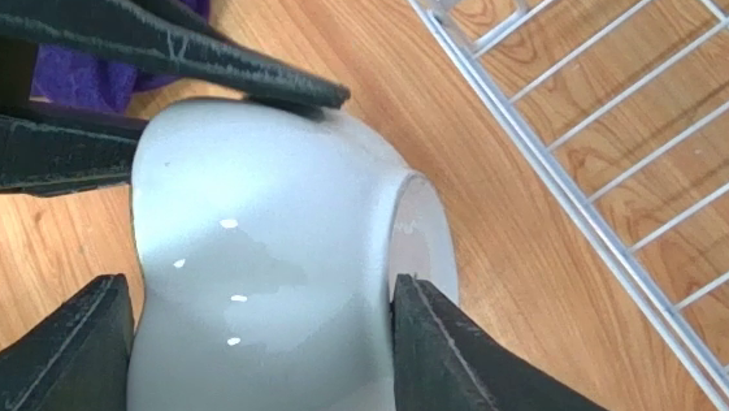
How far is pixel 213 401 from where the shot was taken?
13.7cm

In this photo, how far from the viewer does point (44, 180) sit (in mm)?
149

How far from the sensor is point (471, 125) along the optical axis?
421 millimetres

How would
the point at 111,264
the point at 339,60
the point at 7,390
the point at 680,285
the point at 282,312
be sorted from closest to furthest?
the point at 7,390, the point at 282,312, the point at 680,285, the point at 339,60, the point at 111,264

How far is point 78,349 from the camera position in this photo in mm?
104

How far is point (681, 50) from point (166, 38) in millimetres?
295

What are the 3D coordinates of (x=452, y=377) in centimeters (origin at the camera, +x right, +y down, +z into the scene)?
(1.0, 1.9, 9.6)

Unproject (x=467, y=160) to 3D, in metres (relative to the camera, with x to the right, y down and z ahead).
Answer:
(0.049, -0.022, 0.420)

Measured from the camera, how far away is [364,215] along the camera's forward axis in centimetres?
14.8

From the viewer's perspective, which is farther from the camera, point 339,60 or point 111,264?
point 111,264

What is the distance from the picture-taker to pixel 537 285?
39.7 centimetres

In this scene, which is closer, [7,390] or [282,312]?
[7,390]

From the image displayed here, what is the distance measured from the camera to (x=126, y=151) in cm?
15.4

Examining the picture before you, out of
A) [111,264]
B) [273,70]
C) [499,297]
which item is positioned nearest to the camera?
[273,70]

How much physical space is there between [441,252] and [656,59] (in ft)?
0.83

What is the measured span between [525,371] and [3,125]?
0.325 ft

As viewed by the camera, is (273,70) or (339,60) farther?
(339,60)

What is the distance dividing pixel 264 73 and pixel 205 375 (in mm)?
59

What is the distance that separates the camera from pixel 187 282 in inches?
5.41

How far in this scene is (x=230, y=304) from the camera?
0.450 feet

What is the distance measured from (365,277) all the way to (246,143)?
3.2cm

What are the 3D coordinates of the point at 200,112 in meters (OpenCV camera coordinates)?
(-0.030, -0.017, 0.151)

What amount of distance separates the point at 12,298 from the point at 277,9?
255 mm
